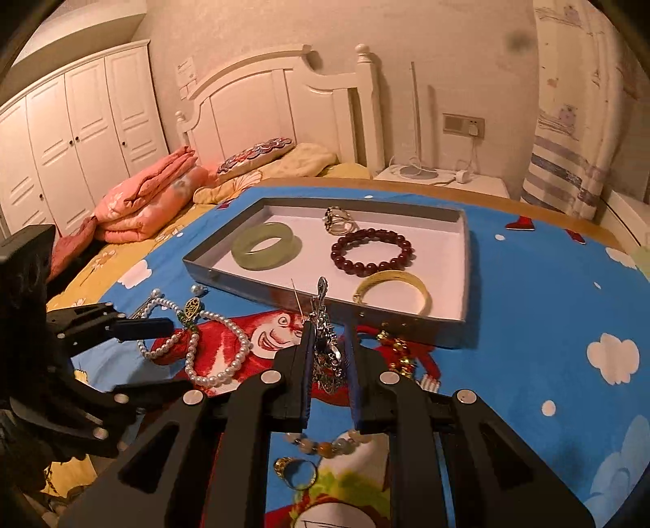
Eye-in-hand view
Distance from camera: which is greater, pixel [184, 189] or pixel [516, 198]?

Farther: pixel [184, 189]

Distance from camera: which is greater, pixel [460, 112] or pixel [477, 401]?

Farther: pixel [460, 112]

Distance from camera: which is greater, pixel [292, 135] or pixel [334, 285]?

Farther: pixel [292, 135]

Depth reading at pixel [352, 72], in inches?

Estimated at 33.3 inches.

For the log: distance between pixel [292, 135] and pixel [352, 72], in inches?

About 17.9 inches apart.

